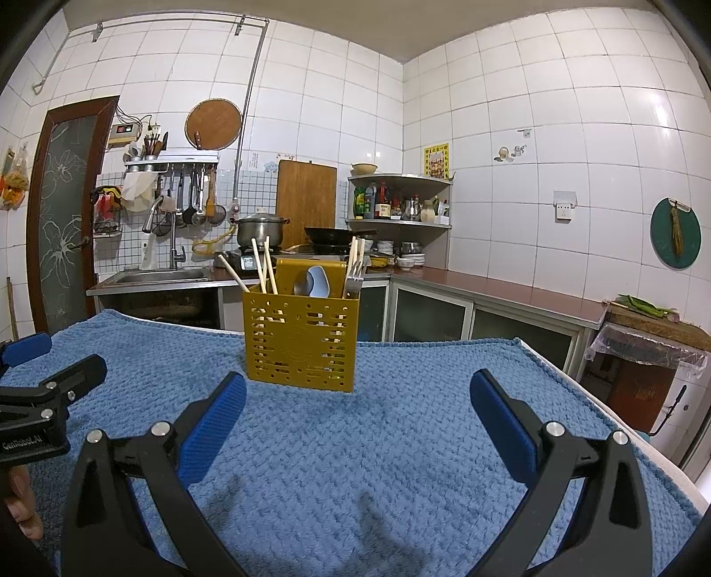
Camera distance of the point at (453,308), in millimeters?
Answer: 1187mm.
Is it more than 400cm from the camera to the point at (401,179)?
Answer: nope
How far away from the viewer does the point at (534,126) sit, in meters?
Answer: Roughly 1.165m.
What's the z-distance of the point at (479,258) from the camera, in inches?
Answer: The camera is 65.2in from the point at (479,258).
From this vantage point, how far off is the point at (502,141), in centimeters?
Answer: It's roughly 137.5cm from the lens.
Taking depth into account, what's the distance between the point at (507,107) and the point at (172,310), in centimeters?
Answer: Roughly 221.4cm in a straight line.
